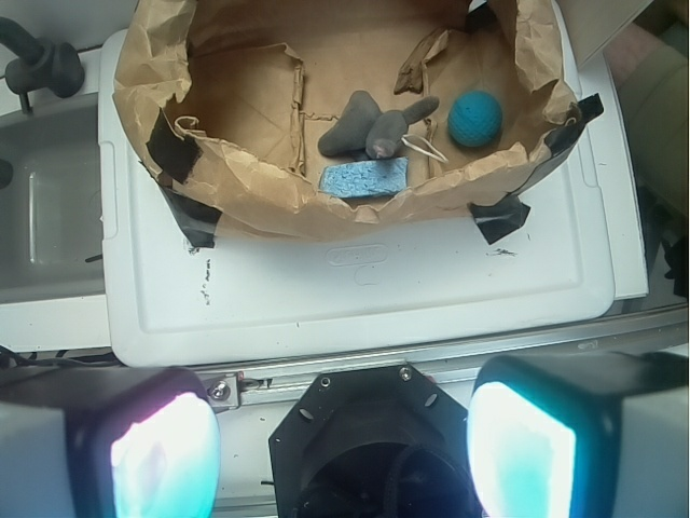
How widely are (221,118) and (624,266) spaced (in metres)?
0.359

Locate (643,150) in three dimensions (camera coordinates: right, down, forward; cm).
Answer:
(29.5, -10.6, 30.3)

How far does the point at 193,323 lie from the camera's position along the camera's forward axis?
0.285 metres

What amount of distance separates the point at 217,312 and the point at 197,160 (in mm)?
147

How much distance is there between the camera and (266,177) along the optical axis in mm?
163

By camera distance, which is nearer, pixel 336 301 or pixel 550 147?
pixel 550 147

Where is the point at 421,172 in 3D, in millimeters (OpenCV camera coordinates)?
(74, -73, 281)

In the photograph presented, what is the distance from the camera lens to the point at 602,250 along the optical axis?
0.916 ft

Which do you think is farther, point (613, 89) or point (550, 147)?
point (613, 89)

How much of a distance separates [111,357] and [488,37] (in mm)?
410

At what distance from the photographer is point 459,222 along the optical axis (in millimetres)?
283

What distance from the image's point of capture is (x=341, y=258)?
0.284m

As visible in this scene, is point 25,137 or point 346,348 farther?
point 25,137

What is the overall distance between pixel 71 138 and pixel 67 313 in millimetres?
176

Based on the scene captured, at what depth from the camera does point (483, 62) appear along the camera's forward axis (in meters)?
0.278

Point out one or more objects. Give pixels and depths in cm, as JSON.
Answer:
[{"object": "sponge", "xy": [364, 176], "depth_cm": 26.9}, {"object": "ball", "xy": [477, 118], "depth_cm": 25.8}, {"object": "animal", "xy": [373, 124], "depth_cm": 26.0}]

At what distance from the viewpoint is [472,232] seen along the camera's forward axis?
283mm

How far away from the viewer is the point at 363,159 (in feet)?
0.911
